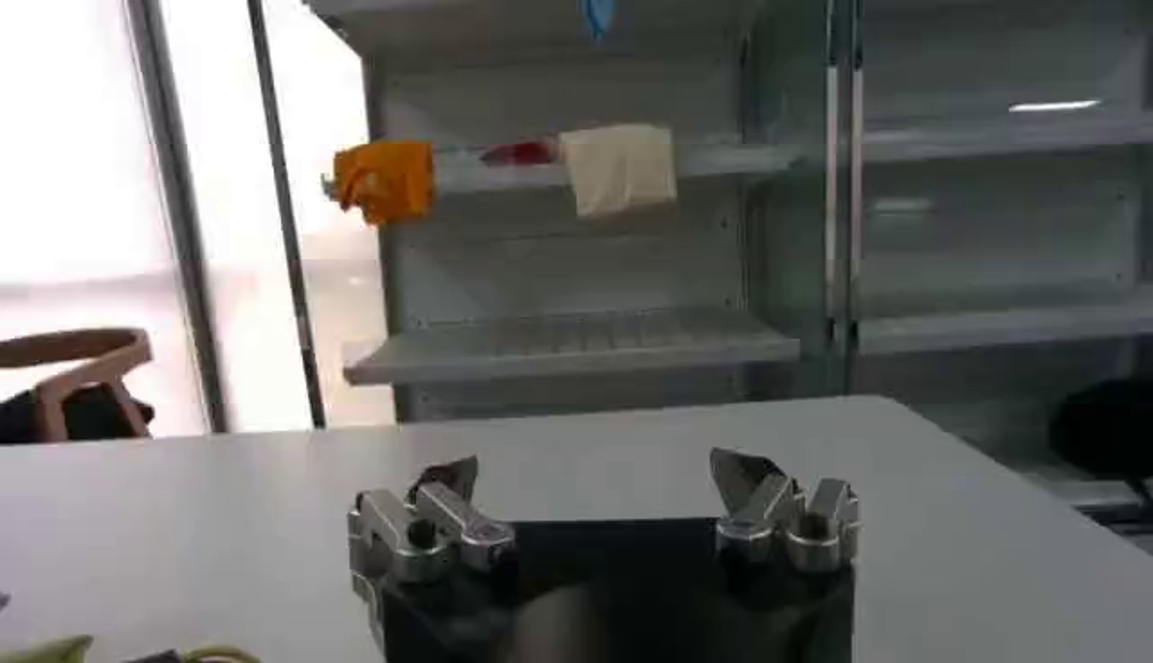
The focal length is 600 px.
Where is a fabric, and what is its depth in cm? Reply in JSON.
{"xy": [382, 172], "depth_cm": 109.9}
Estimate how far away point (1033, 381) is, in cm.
147.7
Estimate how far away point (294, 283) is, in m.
1.055
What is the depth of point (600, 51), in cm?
142.6
